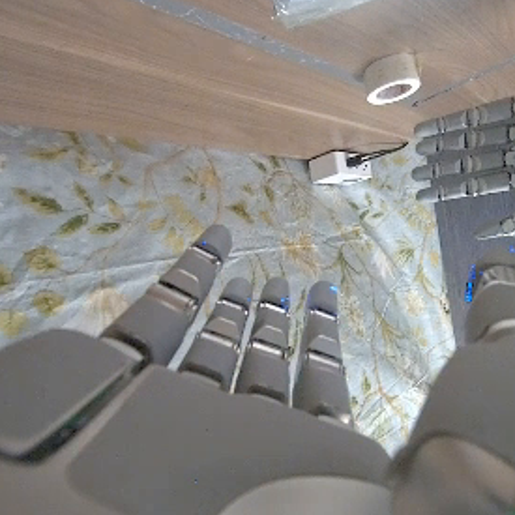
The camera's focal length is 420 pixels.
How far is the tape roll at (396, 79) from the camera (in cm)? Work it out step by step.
Physical size ≈ 6.4 cm
Edges: (364, 86), (419, 72)
Size in pixels = √((419 - 364)² + (86 - 72)²) = 57 px
Distance = focal length · physical size / size in pixels = 420 · 6.4 / 57 = 47.2 cm
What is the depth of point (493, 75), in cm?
61.9
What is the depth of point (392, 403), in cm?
84.5
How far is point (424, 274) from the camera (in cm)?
111.1
